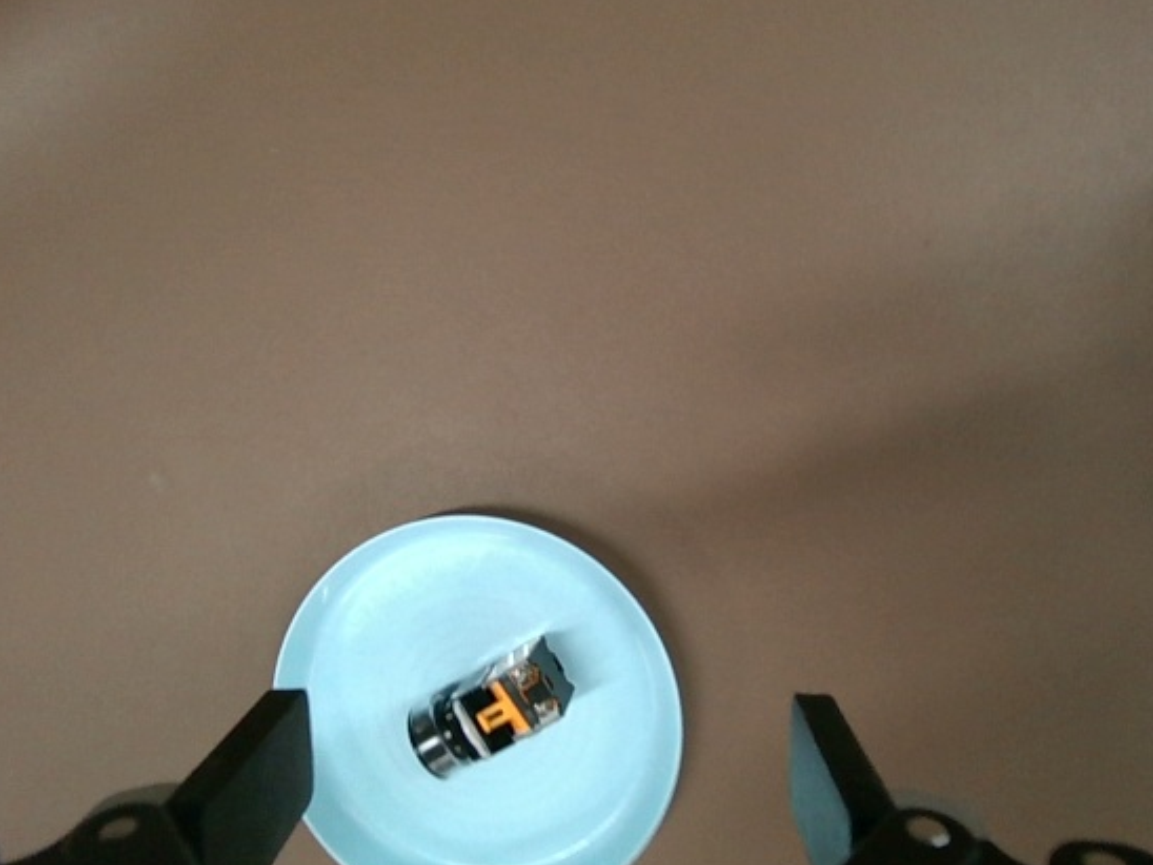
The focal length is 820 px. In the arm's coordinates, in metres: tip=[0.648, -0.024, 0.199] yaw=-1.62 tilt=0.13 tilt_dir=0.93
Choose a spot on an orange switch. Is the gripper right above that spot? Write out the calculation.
Orange switch: pixel (489, 716)
Where the gripper would land: (627, 560)
Error right in the picture ≈ -0.056 m
Error up in the picture ≈ -0.061 m
Picture right, in the arm's axes = (cos(yaw), sin(yaw)) = (cos(-1.62), sin(-1.62)) = (-0.049, -0.999)
Picture up, in the arm's axes = (-sin(yaw), cos(yaw)) = (0.999, -0.049)
Move = error right * picture right + error up * picture up = -0.056 * (-0.049, -0.999) + (-0.061) * (0.999, -0.049) = (-0.058, 0.059) m
Target = tip + move = (0.648, -0.024) + (-0.058, 0.059) = (0.590, 0.035) m
Length of the move = sqrt((-0.058)^2 + 0.059^2) = 0.083 m
Lined up (within 0.02 m)? 0.083 >= 0.02, so no
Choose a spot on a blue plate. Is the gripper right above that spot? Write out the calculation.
Blue plate: pixel (617, 811)
Where the gripper would land: (627, 560)
Error right in the picture ≈ -0.005 m
Error up in the picture ≈ -0.113 m
Picture right, in the arm's axes = (cos(yaw), sin(yaw)) = (cos(-1.62), sin(-1.62)) = (-0.049, -0.999)
Picture up, in the arm's axes = (-sin(yaw), cos(yaw)) = (0.999, -0.049)
Move = error right * picture right + error up * picture up = -0.005 * (-0.049, -0.999) + (-0.113) * (0.999, -0.049) = (-0.113, 0.011) m
Target = tip + move = (0.648, -0.024) + (-0.113, 0.011) = (0.535, -0.013) m
Length of the move = sqrt((-0.113)^2 + 0.011^2) = 0.114 m
Lined up (within 0.02 m)? 0.114 >= 0.02, so no
